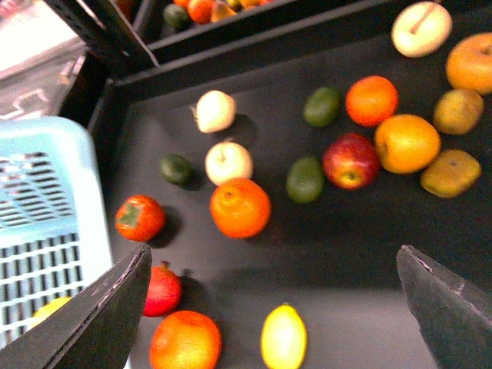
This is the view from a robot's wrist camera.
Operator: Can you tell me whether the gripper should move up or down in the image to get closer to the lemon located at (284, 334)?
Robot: Down
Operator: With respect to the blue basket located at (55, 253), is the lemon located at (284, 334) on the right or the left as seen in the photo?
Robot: Right
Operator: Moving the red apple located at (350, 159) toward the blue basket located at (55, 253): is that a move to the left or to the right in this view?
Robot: Left
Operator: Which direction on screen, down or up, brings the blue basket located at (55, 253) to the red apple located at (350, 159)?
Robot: Up
